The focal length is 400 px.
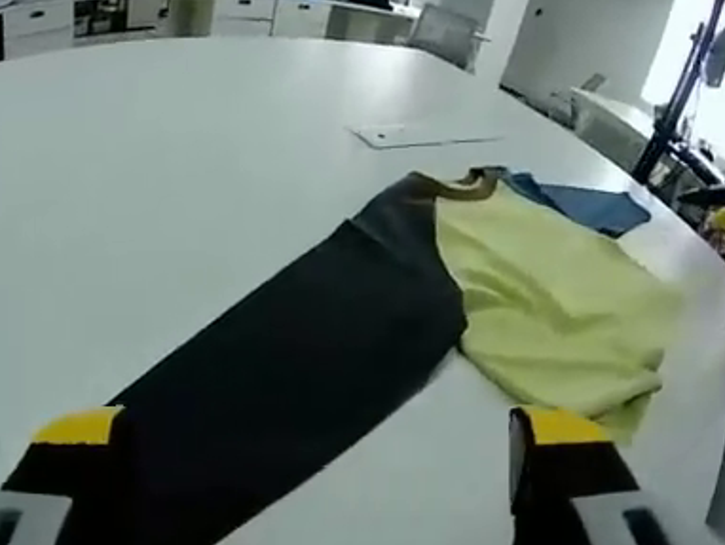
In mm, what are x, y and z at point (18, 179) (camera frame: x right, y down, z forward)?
(-335, -86, 276)

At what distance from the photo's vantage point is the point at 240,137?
1.436ft

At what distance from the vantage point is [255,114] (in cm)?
49.6

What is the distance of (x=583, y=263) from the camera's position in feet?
1.38

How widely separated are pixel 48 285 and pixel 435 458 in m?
0.28

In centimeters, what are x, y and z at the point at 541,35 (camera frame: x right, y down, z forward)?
(232.4, -285.0, 397.1)

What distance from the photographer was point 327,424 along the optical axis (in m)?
0.21

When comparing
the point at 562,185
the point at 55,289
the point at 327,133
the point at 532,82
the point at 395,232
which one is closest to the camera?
the point at 55,289

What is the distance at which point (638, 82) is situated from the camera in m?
3.41

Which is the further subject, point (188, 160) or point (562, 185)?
point (562, 185)

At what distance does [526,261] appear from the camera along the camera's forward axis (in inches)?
14.73

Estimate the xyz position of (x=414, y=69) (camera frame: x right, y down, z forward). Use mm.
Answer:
(144, -511, 921)

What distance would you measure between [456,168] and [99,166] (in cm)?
44.3

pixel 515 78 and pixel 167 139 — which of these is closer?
pixel 167 139

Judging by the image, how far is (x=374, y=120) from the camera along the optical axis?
1.903ft

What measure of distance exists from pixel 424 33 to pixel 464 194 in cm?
289.4

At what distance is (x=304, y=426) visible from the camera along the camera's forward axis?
0.21 m

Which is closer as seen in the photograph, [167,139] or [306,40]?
[167,139]

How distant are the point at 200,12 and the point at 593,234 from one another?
93.59 inches

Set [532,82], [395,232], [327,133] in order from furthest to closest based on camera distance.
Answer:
[532,82], [327,133], [395,232]

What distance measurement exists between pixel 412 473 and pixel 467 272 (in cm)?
18.5

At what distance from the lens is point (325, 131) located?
507 mm

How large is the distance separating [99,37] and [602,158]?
4.59 meters
